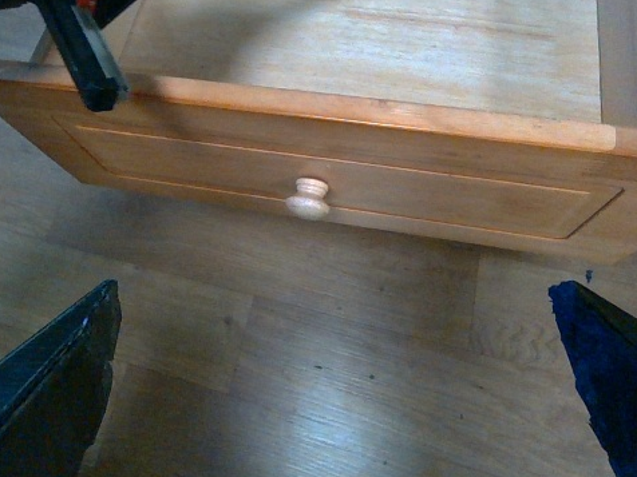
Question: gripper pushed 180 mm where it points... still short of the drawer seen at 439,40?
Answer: yes

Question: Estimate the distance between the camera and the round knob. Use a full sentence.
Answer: In this image, the depth of the round knob is roughly 286 mm.

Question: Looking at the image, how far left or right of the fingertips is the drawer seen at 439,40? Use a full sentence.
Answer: The side-to-side move that centers the gripper on the drawer seen at 439,40 is 98 mm to the right.

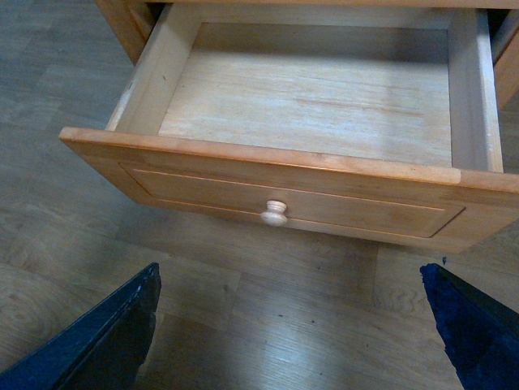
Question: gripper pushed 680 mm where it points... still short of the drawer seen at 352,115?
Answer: no

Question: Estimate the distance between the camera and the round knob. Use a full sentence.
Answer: In this image, the depth of the round knob is roughly 285 mm.

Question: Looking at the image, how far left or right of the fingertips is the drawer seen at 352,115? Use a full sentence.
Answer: The side-to-side move that centers the gripper on the drawer seen at 352,115 is 97 mm to the right.

